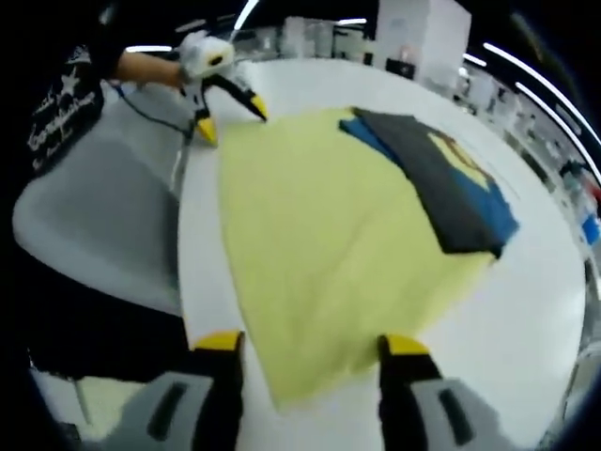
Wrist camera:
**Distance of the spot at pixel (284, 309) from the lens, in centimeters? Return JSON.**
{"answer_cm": 12}

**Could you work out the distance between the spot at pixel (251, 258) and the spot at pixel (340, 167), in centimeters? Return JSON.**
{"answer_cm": 14}

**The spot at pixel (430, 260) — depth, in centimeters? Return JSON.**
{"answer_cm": 14}

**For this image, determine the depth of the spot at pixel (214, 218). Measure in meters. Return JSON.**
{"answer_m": 0.16}

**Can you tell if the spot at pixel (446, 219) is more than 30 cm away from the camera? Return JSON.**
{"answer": false}

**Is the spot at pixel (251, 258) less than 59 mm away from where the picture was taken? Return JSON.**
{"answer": false}

